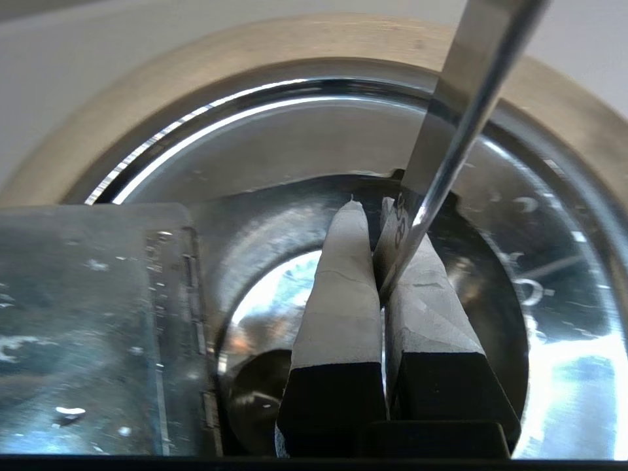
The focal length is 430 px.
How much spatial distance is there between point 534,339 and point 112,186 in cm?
18.1

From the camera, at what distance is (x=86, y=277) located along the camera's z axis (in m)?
0.151

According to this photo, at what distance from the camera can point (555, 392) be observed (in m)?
0.142

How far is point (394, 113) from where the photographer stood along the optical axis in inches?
7.39

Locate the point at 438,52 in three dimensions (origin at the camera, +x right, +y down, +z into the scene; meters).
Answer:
(0.057, -0.083, 0.190)

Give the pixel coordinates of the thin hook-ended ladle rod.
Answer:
[472,86]

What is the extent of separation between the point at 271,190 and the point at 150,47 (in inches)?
4.21

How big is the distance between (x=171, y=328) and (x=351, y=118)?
11.5 centimetres

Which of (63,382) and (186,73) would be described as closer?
(63,382)

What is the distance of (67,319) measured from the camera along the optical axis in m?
0.144

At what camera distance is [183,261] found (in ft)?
0.539

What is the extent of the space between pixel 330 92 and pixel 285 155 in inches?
1.47

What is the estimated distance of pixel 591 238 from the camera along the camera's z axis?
157 mm

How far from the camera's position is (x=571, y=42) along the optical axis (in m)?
0.198

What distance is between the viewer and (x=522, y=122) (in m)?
0.177

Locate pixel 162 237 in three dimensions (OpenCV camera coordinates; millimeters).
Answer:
(-58, 1, 166)

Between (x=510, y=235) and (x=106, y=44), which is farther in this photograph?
(x=106, y=44)
